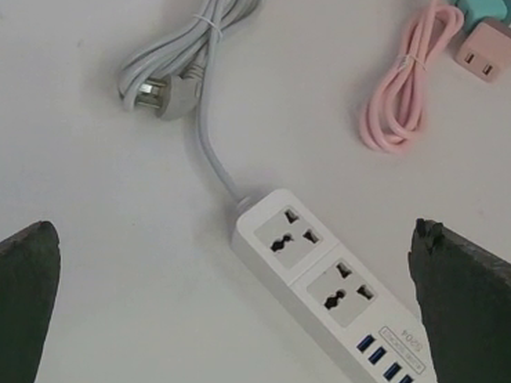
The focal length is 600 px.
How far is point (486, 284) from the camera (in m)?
0.103
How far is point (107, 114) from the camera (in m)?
0.457
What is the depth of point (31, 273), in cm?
12.7
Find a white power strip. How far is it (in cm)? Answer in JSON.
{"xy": [361, 325], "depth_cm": 36.3}
